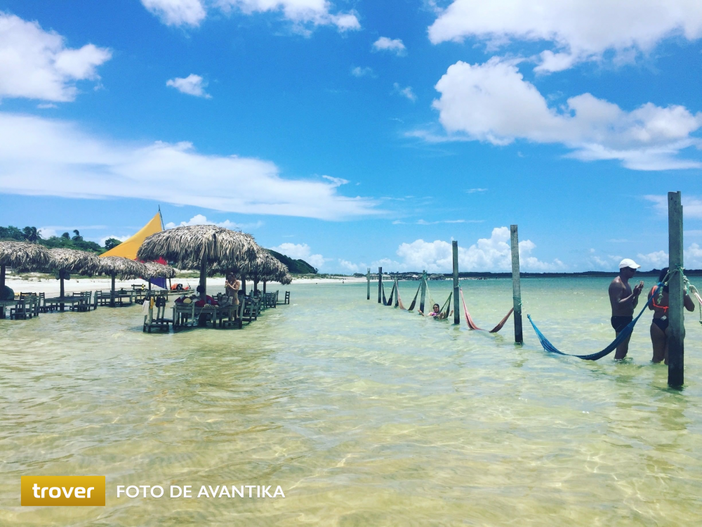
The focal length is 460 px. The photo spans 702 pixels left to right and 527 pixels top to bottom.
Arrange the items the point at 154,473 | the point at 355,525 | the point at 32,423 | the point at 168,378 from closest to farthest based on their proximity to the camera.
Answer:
the point at 355,525, the point at 154,473, the point at 32,423, the point at 168,378

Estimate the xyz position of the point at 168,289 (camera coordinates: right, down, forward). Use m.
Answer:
(-13.46, 1.89, 33.62)

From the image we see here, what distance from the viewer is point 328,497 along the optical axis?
3.40 metres

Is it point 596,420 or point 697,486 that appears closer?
point 697,486

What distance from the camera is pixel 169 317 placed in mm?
18344

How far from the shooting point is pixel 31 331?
40.7 ft

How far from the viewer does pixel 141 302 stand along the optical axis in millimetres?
23766

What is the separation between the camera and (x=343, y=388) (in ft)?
21.7

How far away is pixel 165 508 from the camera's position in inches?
127

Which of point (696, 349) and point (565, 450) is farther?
point (696, 349)

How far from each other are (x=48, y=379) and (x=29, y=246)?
1246 centimetres

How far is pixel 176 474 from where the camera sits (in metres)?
3.72

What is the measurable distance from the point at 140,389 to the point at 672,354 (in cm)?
759

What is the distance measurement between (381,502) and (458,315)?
1255cm

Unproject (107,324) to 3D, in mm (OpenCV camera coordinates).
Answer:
(-7710, 1925, 14484)

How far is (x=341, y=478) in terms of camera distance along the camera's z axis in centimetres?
371

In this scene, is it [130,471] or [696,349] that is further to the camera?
[696,349]

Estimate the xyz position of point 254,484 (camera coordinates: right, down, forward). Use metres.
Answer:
(-0.76, 1.73, 3.58)

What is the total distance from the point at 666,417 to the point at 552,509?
3.05 m

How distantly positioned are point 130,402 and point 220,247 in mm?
8402

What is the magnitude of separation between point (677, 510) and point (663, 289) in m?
5.04

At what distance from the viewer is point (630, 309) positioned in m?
7.98

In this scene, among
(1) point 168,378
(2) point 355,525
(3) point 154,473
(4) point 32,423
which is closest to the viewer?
(2) point 355,525
